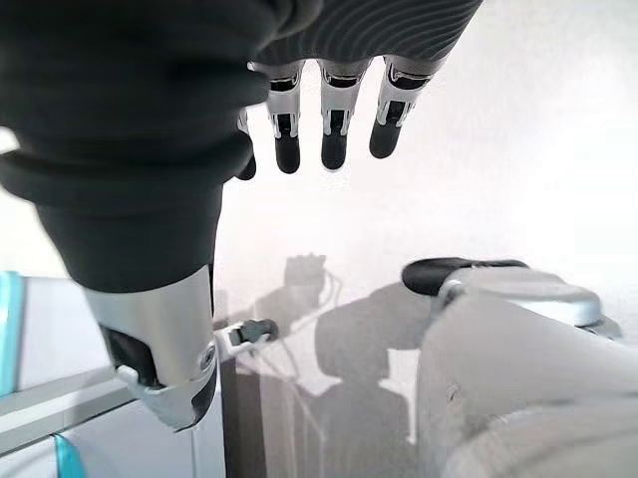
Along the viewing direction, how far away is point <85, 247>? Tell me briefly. Point <85, 247> sits 5.0 centimetres from the camera.
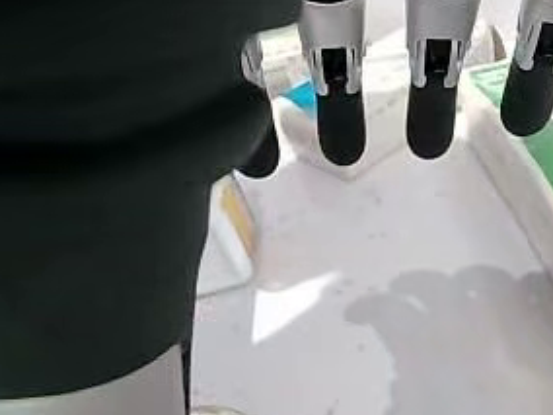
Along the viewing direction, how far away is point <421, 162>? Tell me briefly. Point <421, 162> sits 29.3 centimetres from the camera.
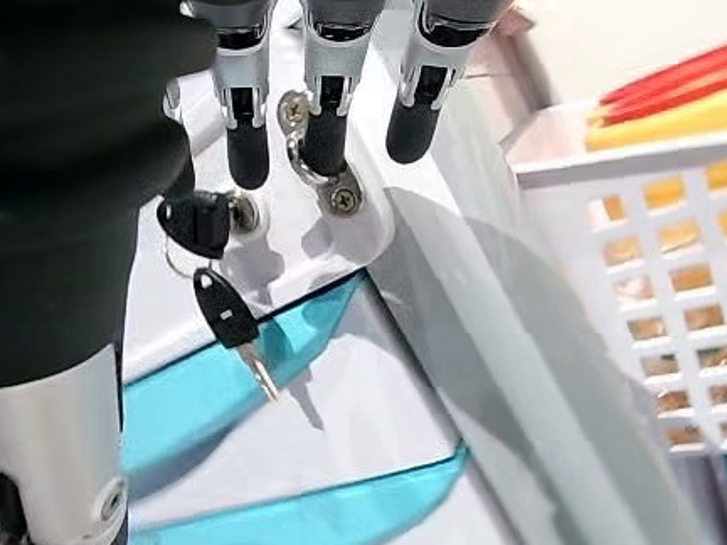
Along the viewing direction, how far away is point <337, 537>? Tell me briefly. Point <337, 537> sits 25.3 centimetres from the camera.
